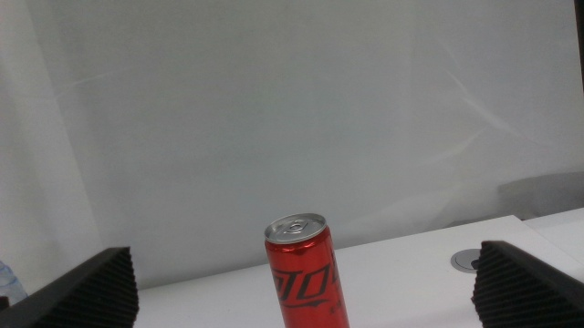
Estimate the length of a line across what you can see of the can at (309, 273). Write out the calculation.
Physical size ≈ 4.9 cm
Endpoints: (274, 280), (336, 268)
Size in pixels = sqrt((336 - 274)^2 + (280 - 268)^2) = 63 px
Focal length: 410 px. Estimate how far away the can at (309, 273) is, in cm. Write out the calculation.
Distance = focal length * physical size / size in pixels = 410 * 4.9 / 63 = 31.9 cm
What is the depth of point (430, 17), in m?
0.55
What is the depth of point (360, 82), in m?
0.56
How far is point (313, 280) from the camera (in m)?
0.31
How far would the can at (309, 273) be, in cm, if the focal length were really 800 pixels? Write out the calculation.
Distance = focal length * physical size / size in pixels = 800 * 4.9 / 63 = 62.2 cm
